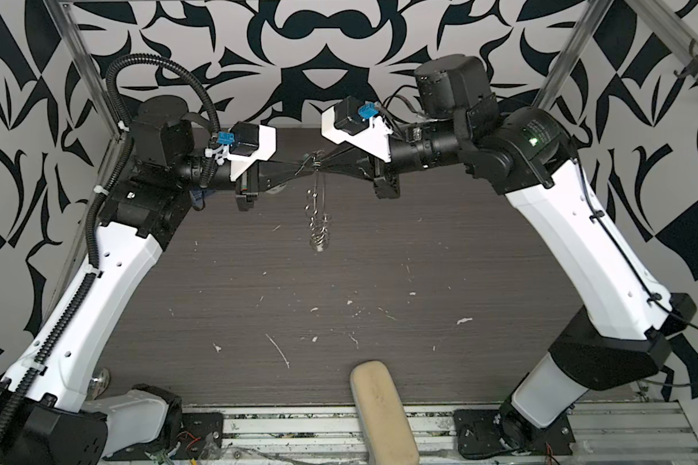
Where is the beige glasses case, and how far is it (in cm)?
(383, 412), 74.6 cm
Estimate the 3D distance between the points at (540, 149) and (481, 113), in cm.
6.8
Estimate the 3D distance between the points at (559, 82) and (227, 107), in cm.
88.1
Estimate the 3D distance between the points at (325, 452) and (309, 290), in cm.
29.3
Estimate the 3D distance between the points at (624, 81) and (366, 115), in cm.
76.4
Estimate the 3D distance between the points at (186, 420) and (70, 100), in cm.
76.2
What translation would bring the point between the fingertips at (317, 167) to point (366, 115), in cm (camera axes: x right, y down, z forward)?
4.8, -5.4, -12.0
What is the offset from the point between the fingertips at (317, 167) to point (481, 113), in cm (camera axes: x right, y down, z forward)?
17.0, -5.5, -12.4
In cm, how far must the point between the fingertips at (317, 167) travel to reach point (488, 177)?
22.2
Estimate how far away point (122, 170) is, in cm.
52.9
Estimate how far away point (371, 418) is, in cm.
74.5
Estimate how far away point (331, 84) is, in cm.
117.0
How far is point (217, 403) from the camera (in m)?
0.792
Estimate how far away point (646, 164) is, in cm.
86.1
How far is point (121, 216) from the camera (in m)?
0.489
